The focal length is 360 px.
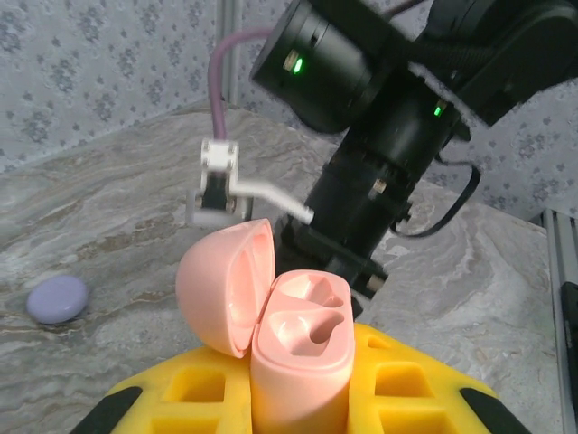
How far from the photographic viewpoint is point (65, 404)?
27.7cm

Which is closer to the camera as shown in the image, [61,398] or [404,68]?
[404,68]

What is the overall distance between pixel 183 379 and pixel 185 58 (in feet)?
2.52

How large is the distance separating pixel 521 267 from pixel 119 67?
700 millimetres

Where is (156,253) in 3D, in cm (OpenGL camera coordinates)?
(-15.2, -4.2, -41.1)

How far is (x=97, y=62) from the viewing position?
0.56 m

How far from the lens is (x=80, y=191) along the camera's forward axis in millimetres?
472

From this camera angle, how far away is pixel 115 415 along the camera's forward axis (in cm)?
5.3

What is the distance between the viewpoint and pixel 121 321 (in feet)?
1.11

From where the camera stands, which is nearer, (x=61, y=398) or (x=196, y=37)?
(x=61, y=398)

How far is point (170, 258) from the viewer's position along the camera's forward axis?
16.11 inches

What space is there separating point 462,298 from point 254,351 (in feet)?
1.41

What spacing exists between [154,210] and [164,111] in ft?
1.13

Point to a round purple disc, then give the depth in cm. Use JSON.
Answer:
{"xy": [57, 299], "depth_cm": 32.6}

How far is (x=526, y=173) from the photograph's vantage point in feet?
2.04

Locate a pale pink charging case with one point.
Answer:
[302,352]

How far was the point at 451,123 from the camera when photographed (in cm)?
19.5

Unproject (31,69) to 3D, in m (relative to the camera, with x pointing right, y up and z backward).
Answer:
(-0.351, 0.202, -0.480)

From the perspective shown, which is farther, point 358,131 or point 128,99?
point 128,99
